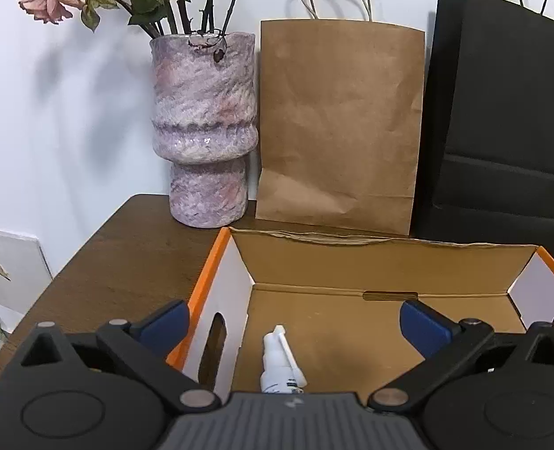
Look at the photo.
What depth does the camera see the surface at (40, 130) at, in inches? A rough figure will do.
It's 20 inches away.
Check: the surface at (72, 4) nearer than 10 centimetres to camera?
No
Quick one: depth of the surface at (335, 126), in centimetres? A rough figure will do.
I'd say 38 centimetres.
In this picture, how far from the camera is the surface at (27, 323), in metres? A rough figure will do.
Its depth is about 0.26 metres.
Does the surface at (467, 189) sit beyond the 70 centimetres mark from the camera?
No
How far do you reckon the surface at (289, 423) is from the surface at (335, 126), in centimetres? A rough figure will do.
Best guess: 37 centimetres.
